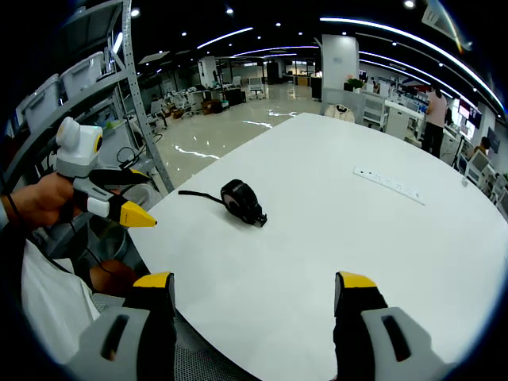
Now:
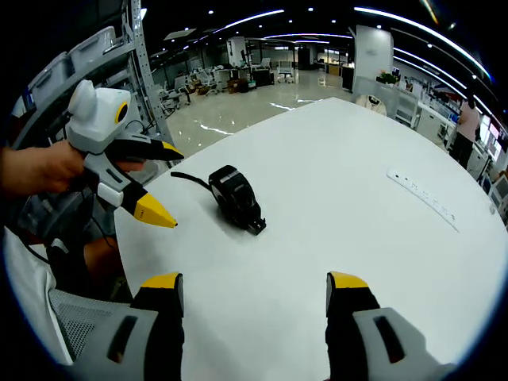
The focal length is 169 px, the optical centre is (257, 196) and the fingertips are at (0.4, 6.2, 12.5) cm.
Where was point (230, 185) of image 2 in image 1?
[241, 192]
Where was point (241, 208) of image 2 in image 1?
[249, 208]
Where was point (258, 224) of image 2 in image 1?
[261, 219]
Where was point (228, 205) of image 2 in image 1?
[240, 207]
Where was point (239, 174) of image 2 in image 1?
[245, 184]
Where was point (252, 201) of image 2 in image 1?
[256, 202]
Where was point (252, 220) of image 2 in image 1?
[256, 216]
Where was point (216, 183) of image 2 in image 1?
[229, 192]
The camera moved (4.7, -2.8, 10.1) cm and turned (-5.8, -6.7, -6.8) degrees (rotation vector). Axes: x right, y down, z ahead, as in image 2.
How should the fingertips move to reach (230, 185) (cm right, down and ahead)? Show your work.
Match in image 1: (241, 192)
Lens distortion: small
With the camera's turn undone = (241, 192) rotated by (5.8, 6.7, 6.8) degrees = (262, 174)
Shift in x = 262 - 230 = 32 px
Pixels from centre = 262 - 257 = 5 px
Depth = (focal length · move right - pixels from centre · move ahead) / shift = (169 · 4.7 - 5 · 10.1) / 32 = (794.3 - 50.5) / 32 = 743.8 / 32 = 23.2 cm
Right of the camera = (x - centre x) · depth / focal length = (230 - 257) · 23.2 / 169 = -3.7 cm
Down from the camera = (y - centre y) · depth / focal length = (185 - 196) · 23.2 / 169 = -1.5 cm
From the fingertips = (right, down, depth) - fingertips = (-3.7, -1.5, 23.2) - (0.4, 6.2, 12.5) = (-4.1, -7.7, 10.7) cm
Between the fingers? no
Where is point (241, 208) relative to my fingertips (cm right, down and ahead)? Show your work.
Match in image 1: (249, 208)
Lens distortion: small
With the camera's turn undone = (249, 208) rotated by (5.8, 6.7, 6.8) degrees = (268, 191)
Shift in x = 268 - 241 = 27 px
Pixels from centre = 268 - 257 = 11 px
Depth = (focal length · move right - pixels from centre · move ahead) / shift = (169 · 4.7 - 11 · 10.1) / 27 = (794.3 - 111.1) / 27 = 683.2 / 27 = 25.3 cm
Right of the camera = (x - centre x) · depth / focal length = (241 - 257) · 25.3 / 169 = -2.4 cm
Down from the camera = (y - centre y) · depth / focal length = (208 - 196) · 25.3 / 169 = 1.8 cm
From the fingertips = (right, down, depth) - fingertips = (-2.4, 1.8, 25.3) - (0.4, 6.2, 12.5) = (-2.8, -4.4, 12.8) cm
Between the fingers? no
